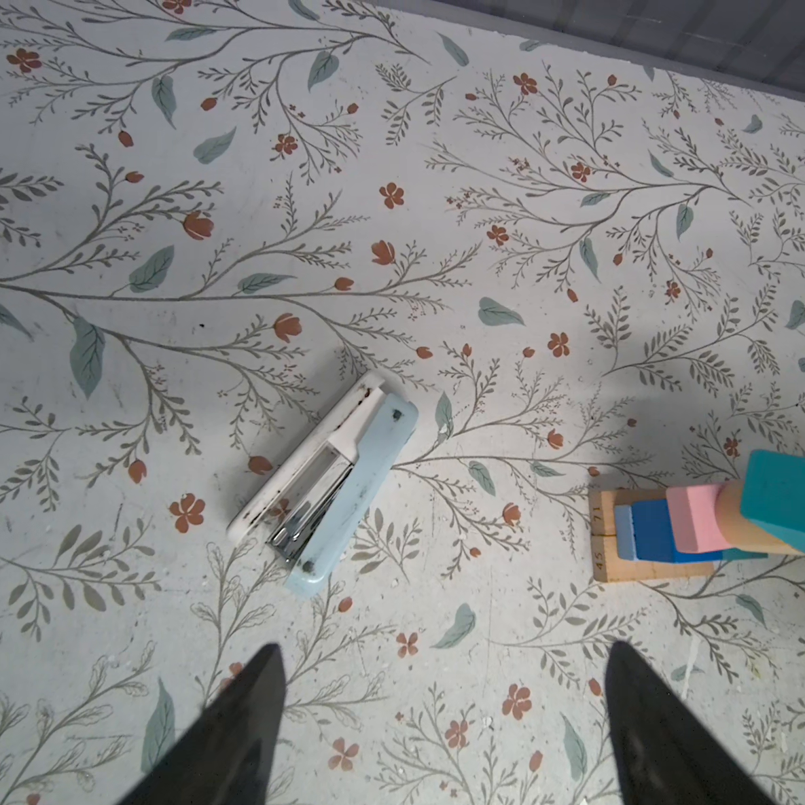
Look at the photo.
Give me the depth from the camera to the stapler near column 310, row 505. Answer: Looks like 22.0 cm.
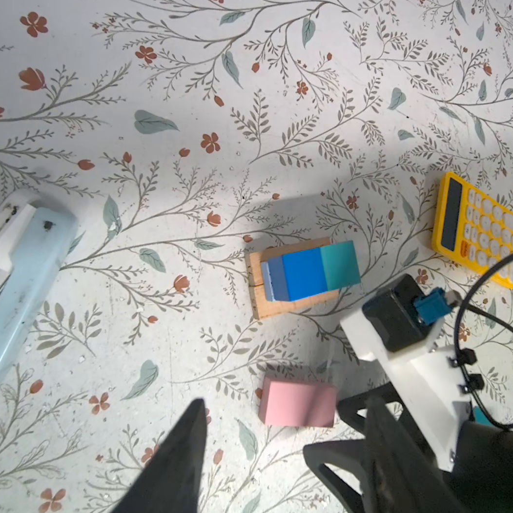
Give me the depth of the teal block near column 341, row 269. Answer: Looks like 23.6 cm.
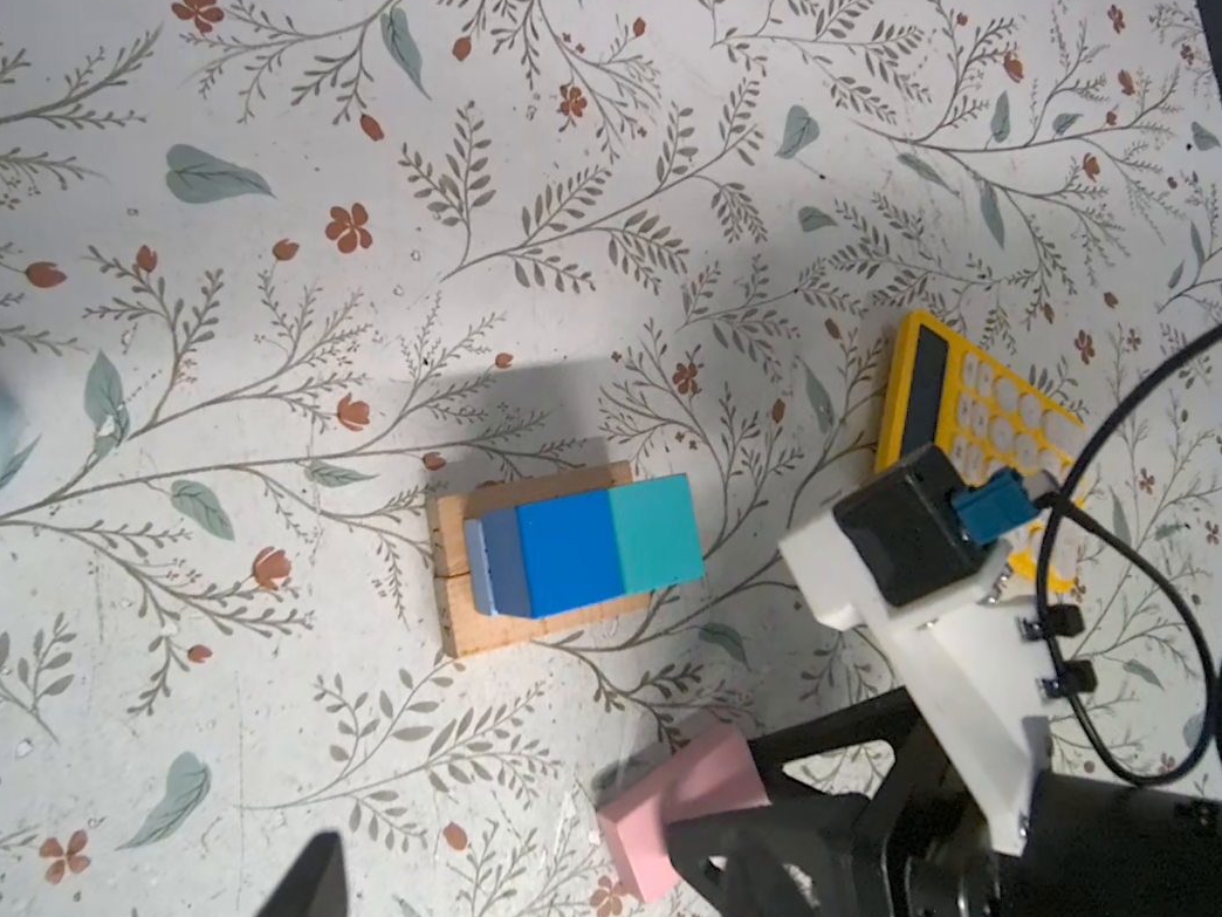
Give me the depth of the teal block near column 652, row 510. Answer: Looks like 23.7 cm.
